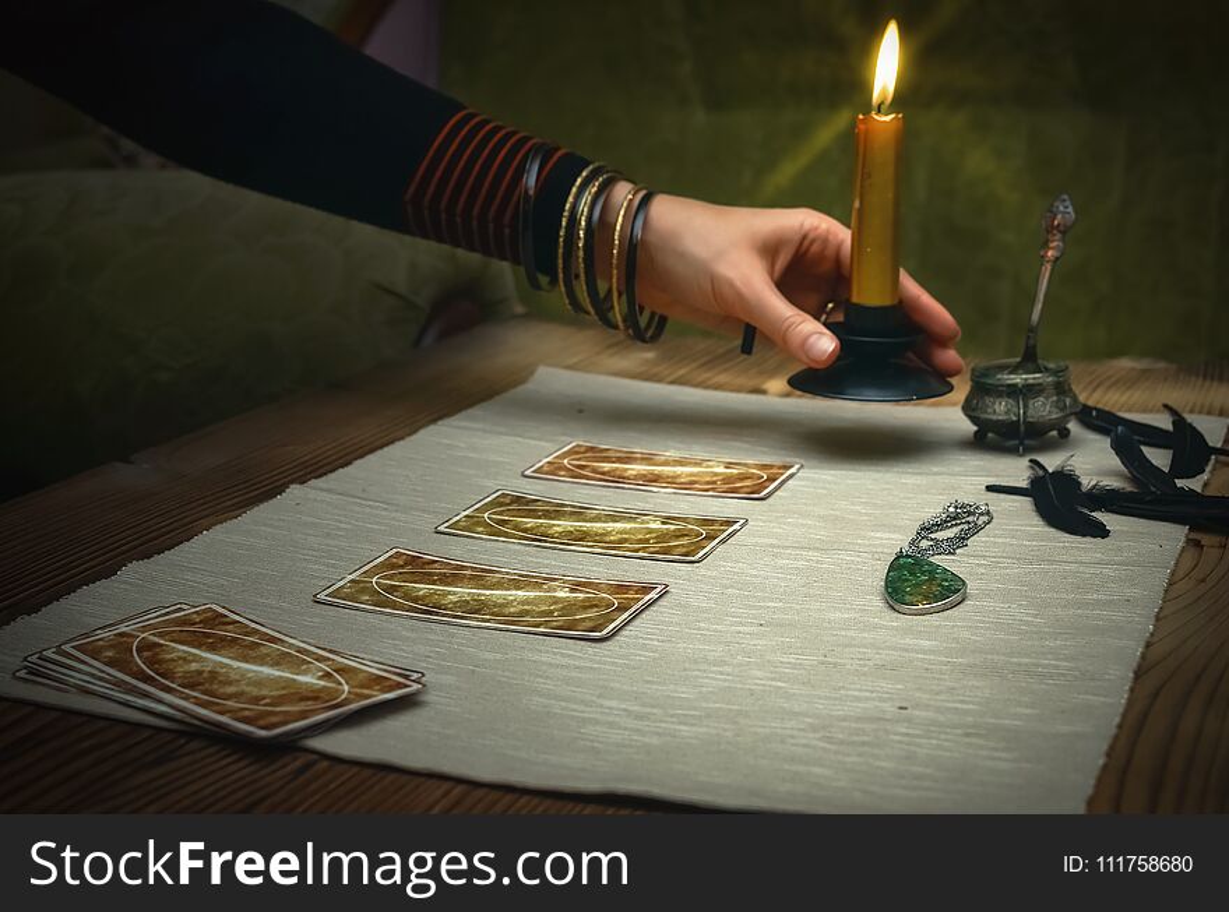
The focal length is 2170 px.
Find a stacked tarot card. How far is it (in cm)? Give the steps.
Position in the image: (218, 672)
Edges: (28, 655), (416, 692)
Size in pixels = √((416 - 28)² + (692 - 655)²) = 390 px
Real size ≈ 15.6 cm
Distance = focal length × real size / size in pixels = 2170 × 15.6 / 390 = 86.8 cm
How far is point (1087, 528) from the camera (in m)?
1.001
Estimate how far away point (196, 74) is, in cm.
120.2
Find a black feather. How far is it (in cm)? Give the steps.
Position in the image: (1117, 421)
Edges: (1077, 412), (1172, 442)
Size in pixels = √((1172 - 1077)² + (442 - 412)²) = 100 px
Real size ≈ 5.3 cm
Distance = focal length × real size / size in pixels = 2170 × 5.3 / 100 = 115.0 cm
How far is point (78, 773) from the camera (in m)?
0.814
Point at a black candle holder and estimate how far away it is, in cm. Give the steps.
Position in the image: (874, 361)
Edges: (789, 379), (950, 383)
Size in pixels = √((950 - 789)² + (383 - 379)²) = 161 px
Real size ≈ 8.4 cm
Distance = focal length × real size / size in pixels = 2170 × 8.4 / 161 = 113.2 cm
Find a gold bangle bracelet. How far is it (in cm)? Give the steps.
Position in the image: (583, 246)
Edges: (590, 314), (598, 178)
Size in pixels = √((598 - 590)² + (314 - 178)²) = 136 px
Real size ≈ 7.4 cm
Distance = focal length × real size / size in pixels = 2170 × 7.4 / 136 = 118.1 cm
